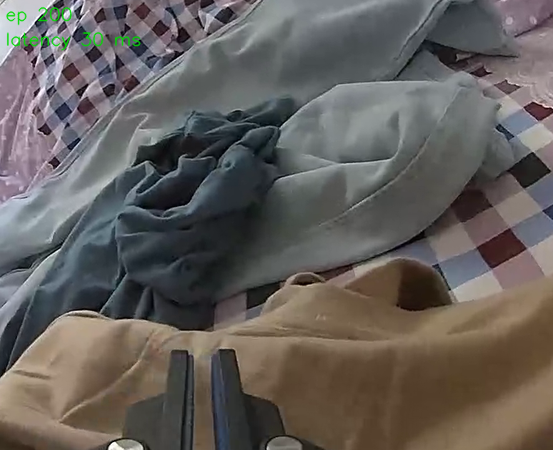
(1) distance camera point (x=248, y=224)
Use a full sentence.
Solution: From where the picture was taken, point (x=248, y=224) is about 31.3 cm away.
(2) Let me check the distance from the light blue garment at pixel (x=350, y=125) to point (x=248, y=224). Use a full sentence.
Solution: The 3D distance between the light blue garment at pixel (x=350, y=125) and point (x=248, y=224) comes to 10.9 cm.
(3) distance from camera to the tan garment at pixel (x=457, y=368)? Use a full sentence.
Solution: As far as I can tell, the tan garment at pixel (x=457, y=368) is 12.5 cm from the camera.
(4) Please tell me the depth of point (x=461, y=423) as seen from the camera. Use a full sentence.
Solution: In camera coordinates, point (x=461, y=423) has a depth of 11.7 cm.
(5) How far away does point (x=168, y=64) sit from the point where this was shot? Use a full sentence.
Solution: From the lens, point (x=168, y=64) is about 57.4 cm away.
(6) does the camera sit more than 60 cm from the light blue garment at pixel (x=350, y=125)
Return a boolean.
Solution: False
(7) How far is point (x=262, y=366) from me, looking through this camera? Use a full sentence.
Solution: Point (x=262, y=366) lies at roughly 14.2 cm from the camera.
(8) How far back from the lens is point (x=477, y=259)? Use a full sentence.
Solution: From the viewpoint of this photo, point (x=477, y=259) is 22.9 cm away.
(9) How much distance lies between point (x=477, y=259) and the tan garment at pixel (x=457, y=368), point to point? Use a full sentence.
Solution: Measured in 3D, the distance from point (x=477, y=259) to the tan garment at pixel (x=457, y=368) is 12.2 cm.
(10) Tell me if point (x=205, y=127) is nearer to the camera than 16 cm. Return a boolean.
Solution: False
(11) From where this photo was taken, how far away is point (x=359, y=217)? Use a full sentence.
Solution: From the lens, point (x=359, y=217) is about 27.1 cm away.
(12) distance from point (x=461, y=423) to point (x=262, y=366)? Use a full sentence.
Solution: The estimated distance from point (x=262, y=366) to point (x=461, y=423) is 6.9 cm.
